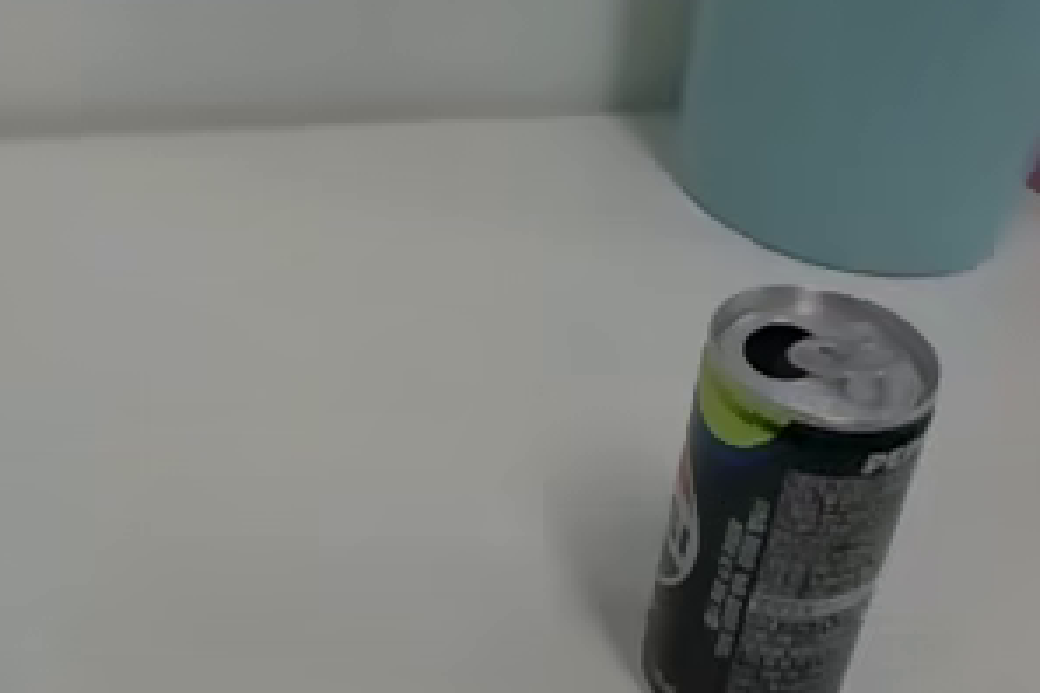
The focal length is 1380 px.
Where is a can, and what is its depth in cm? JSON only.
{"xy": [800, 453], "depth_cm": 28.5}
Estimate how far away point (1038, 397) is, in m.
0.492
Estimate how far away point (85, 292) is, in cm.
45.7
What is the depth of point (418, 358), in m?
0.454
